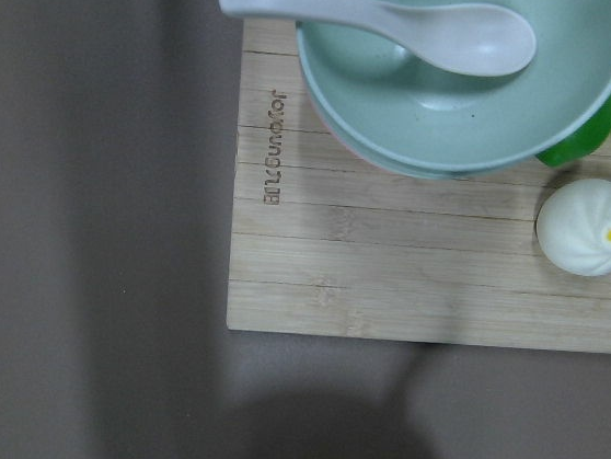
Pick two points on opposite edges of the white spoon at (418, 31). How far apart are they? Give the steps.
Actual span ~ 15.0 cm
Edge pixels: (220, 6), (535, 46)
Span in pixels = sqrt((535 - 220)**2 + (46 - 6)**2) = 318 px
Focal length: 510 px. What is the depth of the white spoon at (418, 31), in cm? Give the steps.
Depth = focal length * actual span / span in pixels = 510 * 15.0 / 318 = 24.1 cm
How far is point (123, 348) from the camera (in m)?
0.34
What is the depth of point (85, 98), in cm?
32.0
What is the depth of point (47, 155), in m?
0.32
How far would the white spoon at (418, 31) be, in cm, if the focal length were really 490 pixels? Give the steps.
Depth = focal length * actual span / span in pixels = 490 * 15.0 / 318 = 23.1 cm
